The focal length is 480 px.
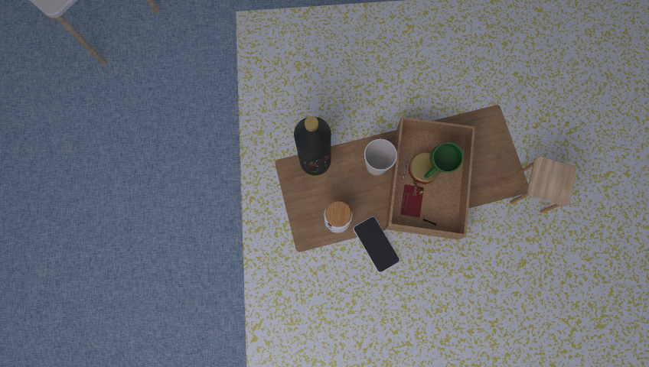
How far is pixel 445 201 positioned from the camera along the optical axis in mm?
1335

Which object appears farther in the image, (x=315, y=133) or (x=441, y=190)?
(x=441, y=190)

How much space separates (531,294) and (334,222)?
1.846 feet

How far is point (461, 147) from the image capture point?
136.9cm

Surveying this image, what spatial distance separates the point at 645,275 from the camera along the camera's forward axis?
128.9cm

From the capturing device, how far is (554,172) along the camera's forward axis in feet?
3.962

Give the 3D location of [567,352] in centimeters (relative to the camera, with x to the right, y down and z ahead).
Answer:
(62.6, 43.5, 124.9)

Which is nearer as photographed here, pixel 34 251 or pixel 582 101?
pixel 582 101

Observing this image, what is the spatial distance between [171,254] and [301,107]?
3.876 ft

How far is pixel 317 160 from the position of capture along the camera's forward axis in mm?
1211

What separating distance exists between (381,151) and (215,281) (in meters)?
1.211

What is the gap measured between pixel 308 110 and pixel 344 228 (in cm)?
37.1

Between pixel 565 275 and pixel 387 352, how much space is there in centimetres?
51.7

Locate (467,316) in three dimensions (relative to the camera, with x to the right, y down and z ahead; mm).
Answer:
(374, 348, 1271)

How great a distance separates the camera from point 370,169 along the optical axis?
4.223ft

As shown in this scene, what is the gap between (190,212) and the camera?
7.469ft

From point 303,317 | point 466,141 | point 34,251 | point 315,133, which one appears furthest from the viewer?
point 34,251

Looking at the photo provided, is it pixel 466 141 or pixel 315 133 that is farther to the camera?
pixel 466 141

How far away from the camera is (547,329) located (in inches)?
49.65

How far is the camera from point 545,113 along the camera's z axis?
139.2 centimetres

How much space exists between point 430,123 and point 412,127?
62 mm

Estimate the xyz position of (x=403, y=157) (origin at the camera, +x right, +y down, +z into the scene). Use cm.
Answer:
(22.3, -7.2, 136.4)

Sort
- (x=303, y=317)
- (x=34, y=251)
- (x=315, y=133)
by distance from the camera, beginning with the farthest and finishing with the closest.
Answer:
(x=34, y=251) > (x=303, y=317) > (x=315, y=133)
